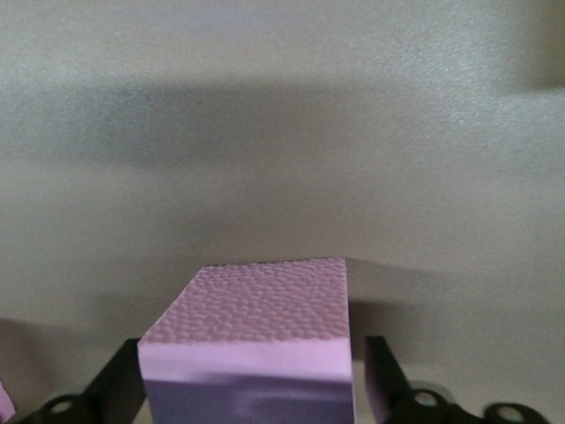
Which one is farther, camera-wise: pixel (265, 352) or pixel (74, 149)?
pixel (74, 149)
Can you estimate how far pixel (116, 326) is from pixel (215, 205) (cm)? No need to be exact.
roughly 8 cm
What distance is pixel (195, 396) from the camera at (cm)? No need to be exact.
roughly 12 cm
